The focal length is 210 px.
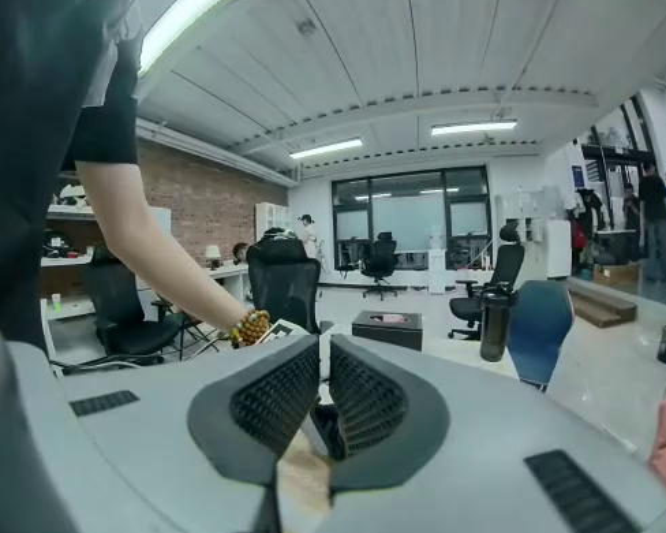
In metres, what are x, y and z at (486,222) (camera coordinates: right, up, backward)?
(3.275, 0.837, -3.746)

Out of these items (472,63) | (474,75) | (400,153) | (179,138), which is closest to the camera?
(472,63)

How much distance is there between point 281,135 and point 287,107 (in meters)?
0.606

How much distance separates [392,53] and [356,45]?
0.375 m

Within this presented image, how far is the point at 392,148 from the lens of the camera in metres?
3.665

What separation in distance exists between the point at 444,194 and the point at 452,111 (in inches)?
76.65

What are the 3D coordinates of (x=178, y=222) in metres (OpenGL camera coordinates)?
(-2.279, 0.585, -2.526)

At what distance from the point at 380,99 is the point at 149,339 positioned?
348.6cm

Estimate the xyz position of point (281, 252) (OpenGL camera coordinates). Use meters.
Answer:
(-0.365, 0.098, -1.439)

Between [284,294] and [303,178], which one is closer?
[284,294]

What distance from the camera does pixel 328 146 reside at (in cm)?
279.5

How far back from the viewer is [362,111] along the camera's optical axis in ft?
7.513

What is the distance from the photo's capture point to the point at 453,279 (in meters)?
3.793

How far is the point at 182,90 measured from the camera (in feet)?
4.955

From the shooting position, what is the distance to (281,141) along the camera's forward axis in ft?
9.309

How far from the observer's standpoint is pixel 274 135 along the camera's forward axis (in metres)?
2.832

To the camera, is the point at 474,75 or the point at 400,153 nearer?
the point at 474,75

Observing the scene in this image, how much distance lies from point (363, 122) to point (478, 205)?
311.2 centimetres

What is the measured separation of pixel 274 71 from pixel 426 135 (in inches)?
110.90

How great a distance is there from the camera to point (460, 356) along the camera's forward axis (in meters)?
0.536

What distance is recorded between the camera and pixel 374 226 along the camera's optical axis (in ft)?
14.902

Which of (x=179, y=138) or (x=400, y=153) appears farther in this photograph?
(x=400, y=153)

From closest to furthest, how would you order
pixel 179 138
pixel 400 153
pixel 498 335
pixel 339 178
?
pixel 498 335 < pixel 179 138 < pixel 400 153 < pixel 339 178
